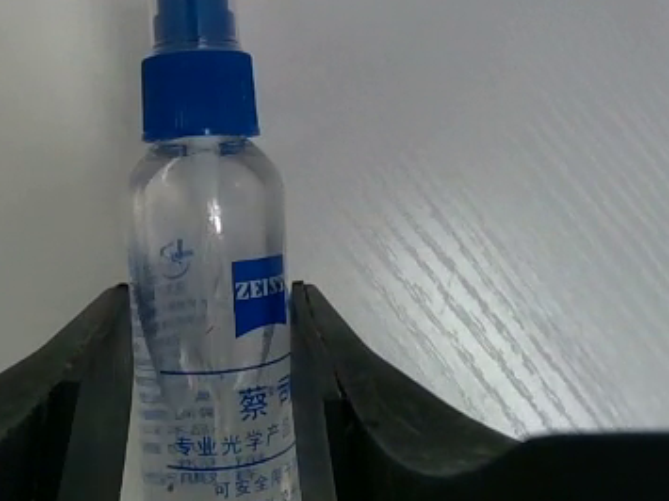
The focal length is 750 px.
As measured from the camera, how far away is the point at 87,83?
0.178 metres

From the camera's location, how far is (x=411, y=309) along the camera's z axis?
18.7 cm

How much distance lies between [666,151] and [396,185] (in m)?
0.068

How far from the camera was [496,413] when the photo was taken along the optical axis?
18.9cm

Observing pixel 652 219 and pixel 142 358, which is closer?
pixel 142 358

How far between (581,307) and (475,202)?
0.036 m

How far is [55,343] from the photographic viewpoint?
108 mm

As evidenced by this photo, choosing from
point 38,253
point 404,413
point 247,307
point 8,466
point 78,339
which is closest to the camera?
point 8,466

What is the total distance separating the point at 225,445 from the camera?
13.5cm

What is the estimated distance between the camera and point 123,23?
0.180 m

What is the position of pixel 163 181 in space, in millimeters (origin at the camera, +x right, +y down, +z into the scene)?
(-31, -12, 132)

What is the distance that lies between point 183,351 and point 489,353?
8.6cm

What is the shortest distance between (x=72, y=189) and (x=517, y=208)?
4.33 inches

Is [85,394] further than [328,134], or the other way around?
[328,134]

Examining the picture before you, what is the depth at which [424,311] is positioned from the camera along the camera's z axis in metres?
0.187

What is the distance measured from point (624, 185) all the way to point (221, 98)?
0.110 meters

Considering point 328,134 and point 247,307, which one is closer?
point 247,307

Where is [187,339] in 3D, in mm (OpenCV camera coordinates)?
(-26, 16, 133)

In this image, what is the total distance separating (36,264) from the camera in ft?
0.578

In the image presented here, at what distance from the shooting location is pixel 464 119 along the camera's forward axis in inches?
7.46

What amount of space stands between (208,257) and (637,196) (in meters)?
0.117

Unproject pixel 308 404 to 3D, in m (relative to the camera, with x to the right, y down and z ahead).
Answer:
(-0.004, 0.023, 0.114)

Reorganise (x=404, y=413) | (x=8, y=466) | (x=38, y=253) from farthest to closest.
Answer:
(x=38, y=253) → (x=404, y=413) → (x=8, y=466)
